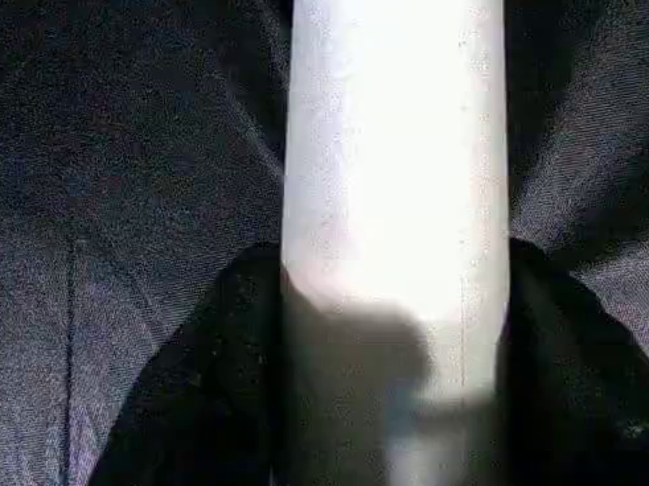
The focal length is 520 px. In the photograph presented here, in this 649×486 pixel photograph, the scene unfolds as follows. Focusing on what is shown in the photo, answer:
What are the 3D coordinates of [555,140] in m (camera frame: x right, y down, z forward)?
(0.059, -0.026, 0.130)

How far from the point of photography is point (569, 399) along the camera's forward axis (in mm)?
70

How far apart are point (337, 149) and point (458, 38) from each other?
0.092ft

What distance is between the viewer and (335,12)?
0.296 feet

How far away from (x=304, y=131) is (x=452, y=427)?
0.178 ft

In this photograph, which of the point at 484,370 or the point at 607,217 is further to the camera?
the point at 607,217

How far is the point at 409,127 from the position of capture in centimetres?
8.4

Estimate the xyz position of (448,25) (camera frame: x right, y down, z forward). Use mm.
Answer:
(21, -37, 87)

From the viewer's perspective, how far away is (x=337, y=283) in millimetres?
83

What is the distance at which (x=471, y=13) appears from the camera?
8.8cm

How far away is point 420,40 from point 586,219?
73 millimetres

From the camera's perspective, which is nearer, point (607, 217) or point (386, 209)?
point (386, 209)

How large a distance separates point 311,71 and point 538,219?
0.073 m

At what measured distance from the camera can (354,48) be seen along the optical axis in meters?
0.088

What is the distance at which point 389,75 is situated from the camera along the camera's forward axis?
0.281 feet

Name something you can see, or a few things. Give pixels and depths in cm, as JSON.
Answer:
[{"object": "loose leg", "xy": [395, 167], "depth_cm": 8.3}]

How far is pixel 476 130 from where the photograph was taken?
0.282 ft
